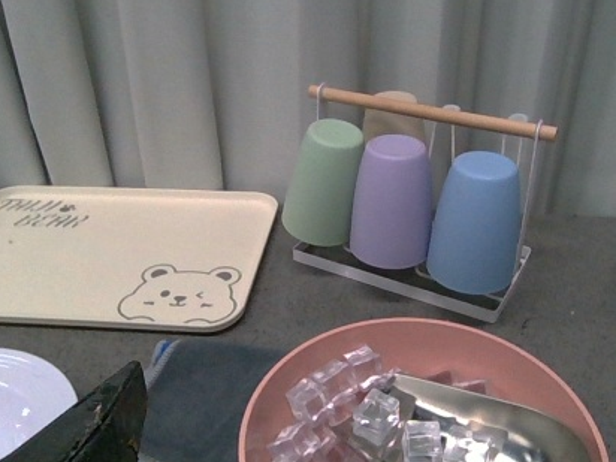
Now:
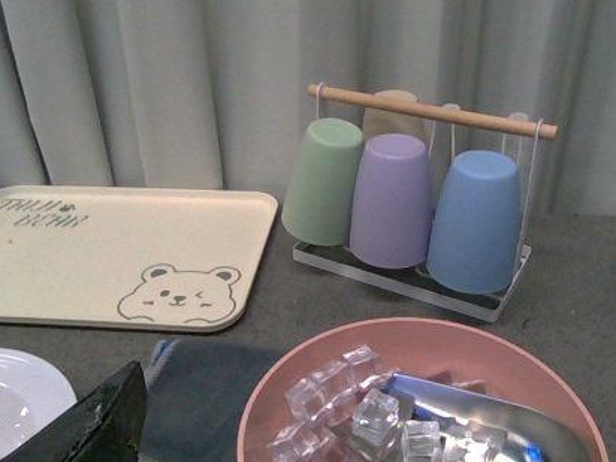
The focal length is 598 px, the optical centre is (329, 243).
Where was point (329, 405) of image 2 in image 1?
[330, 405]
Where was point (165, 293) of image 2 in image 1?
[165, 294]
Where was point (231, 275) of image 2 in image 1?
[231, 276]
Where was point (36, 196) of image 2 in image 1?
[36, 196]
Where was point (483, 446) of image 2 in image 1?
[484, 446]
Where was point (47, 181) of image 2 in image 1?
[47, 181]
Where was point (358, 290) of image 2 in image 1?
[357, 291]
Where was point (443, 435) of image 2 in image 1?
[443, 435]
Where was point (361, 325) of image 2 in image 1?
[361, 325]
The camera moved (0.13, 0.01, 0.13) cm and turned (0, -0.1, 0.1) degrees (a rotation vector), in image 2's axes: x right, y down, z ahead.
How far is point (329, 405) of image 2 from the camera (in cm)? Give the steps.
Match in image 1: (330, 405)
Lens distortion: small
Corrected for the turn = (330, 405) rotated by (0, 0.1, -0.1) degrees = (331, 405)
Shift in x = 331 - 329 = 2 px, too small to triangulate
Depth by eye ≈ 38.2 cm
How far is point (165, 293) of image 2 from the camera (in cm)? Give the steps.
Match in image 1: (165, 294)
Lens distortion: small
Corrected for the turn = (165, 294) rotated by (0, 0.1, -0.1) degrees = (166, 294)
Shift in x = 166 - 165 = 1 px, too small to triangulate
Depth by eye ≈ 60.4 cm
